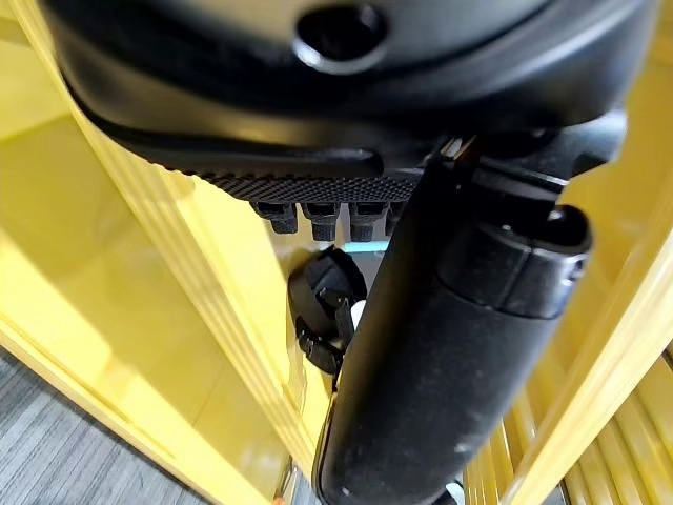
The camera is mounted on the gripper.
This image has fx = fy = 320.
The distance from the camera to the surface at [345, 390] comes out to 90 mm.
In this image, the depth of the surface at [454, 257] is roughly 61 mm.
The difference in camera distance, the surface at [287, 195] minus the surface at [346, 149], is 22 mm.
